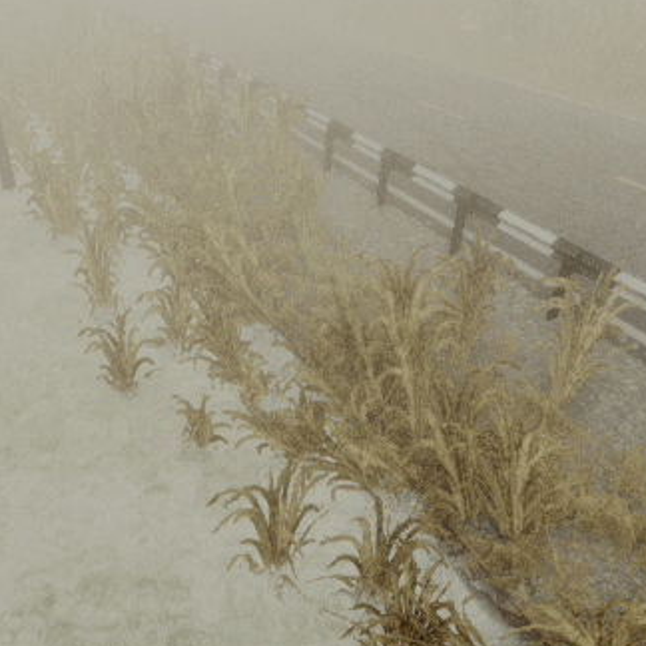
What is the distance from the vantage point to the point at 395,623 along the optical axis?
471 cm

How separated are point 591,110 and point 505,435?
1364cm

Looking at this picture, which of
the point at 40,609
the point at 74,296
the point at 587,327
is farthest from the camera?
the point at 74,296

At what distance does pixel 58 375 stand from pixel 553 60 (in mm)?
19497

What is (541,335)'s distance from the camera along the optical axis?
8512 millimetres

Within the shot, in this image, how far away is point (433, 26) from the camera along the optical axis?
26006 millimetres

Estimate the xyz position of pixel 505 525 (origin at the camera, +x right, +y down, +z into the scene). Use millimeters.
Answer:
(1521, 1762, 5814)

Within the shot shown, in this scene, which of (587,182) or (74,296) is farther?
(587,182)

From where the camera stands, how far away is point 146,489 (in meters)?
6.87

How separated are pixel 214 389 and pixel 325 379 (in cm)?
234

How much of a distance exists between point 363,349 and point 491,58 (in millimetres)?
18113

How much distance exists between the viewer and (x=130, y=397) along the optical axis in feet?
25.3

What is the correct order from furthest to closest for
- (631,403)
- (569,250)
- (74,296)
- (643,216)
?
1. (643,216)
2. (74,296)
3. (569,250)
4. (631,403)

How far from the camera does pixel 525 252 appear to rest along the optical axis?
33.0 feet

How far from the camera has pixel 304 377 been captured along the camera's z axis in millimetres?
6624

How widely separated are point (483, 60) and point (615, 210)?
1229 cm

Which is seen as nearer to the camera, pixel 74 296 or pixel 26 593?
pixel 26 593

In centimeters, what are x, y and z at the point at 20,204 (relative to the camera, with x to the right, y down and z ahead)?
(-649, -254, 1283)

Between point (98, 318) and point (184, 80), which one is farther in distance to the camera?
point (184, 80)

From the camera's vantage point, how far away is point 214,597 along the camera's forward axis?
19.2 feet

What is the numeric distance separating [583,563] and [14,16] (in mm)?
24558

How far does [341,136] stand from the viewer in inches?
506

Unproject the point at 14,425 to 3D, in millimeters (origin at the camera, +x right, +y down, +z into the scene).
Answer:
(-3921, 1305, 7535)
